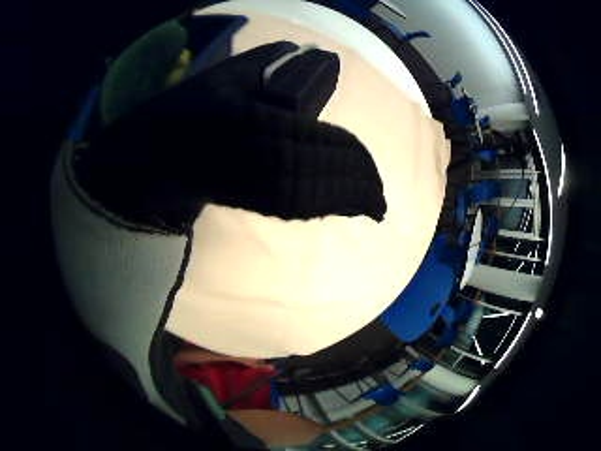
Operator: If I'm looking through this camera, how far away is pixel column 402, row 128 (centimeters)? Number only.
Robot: 28.5
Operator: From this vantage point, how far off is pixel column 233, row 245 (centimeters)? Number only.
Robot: 19.8
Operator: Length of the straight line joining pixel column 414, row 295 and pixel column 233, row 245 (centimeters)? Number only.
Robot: 77.1
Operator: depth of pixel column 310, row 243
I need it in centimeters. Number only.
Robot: 24.6
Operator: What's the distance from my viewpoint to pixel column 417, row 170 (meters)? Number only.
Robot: 0.333
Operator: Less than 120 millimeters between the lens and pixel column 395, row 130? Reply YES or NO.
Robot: NO.
